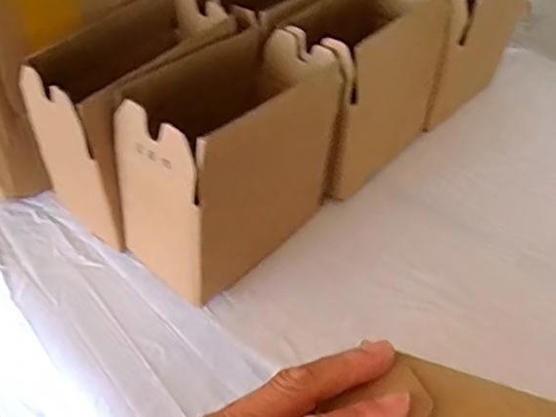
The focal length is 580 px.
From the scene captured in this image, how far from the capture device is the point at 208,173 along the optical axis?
1.263ft

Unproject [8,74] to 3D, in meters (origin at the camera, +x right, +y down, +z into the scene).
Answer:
(-0.228, -0.114, 0.479)

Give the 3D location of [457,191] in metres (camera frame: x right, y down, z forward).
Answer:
(0.186, -0.018, 0.614)

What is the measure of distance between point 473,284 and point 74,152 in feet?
1.244

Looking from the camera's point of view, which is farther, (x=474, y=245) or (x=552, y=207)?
(x=552, y=207)

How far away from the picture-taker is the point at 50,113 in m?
0.491

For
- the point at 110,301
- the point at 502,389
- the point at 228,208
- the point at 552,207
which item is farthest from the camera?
the point at 552,207

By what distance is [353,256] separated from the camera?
51.6 cm

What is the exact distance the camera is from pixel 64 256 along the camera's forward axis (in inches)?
20.25

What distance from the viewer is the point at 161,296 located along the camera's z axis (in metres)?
0.485

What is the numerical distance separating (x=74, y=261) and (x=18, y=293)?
53 mm

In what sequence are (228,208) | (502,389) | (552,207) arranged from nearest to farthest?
(502,389), (228,208), (552,207)

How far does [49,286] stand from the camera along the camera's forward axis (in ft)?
1.620

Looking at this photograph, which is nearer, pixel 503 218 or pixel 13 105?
pixel 13 105

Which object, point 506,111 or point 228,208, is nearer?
point 228,208

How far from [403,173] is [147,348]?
32.7 centimetres

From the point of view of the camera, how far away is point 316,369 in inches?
9.64

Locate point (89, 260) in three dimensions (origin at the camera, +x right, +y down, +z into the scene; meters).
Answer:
(-0.171, 0.047, 0.518)

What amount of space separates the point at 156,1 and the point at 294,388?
426mm

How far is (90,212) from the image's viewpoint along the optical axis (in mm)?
574

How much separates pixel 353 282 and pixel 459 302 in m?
0.091

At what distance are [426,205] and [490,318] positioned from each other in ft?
0.463

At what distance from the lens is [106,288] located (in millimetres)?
495
